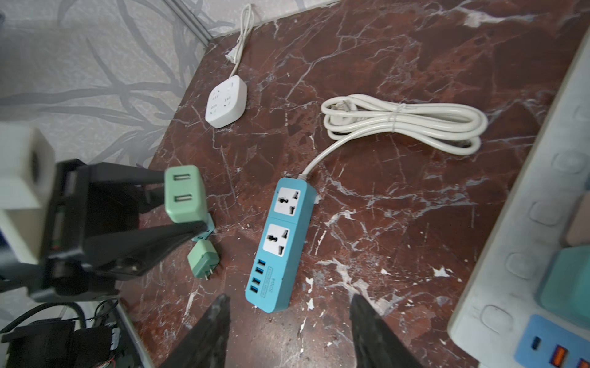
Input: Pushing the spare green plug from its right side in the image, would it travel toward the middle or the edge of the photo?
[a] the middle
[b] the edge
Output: b
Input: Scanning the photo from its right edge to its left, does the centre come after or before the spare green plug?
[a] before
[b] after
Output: a
